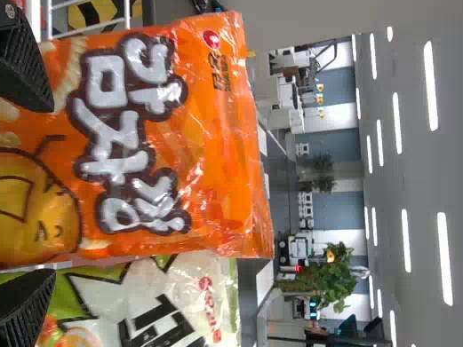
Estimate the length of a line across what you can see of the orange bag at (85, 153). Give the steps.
Physical span ≈ 13.6 cm
Edges: (74, 37), (96, 262)
Span in pixels = sqrt((96 - 74)^2 + (262 - 37)^2) = 226 px
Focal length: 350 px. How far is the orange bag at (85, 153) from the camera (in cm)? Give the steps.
Depth = focal length * physical span / span in pixels = 350 * 13.6 / 226 = 21.1 cm
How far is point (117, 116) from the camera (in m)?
0.200
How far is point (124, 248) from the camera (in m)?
0.217
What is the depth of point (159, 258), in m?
0.237
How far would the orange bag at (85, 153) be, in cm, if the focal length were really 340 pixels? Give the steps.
Depth = focal length * physical span / span in pixels = 340 * 13.6 / 226 = 20.5 cm
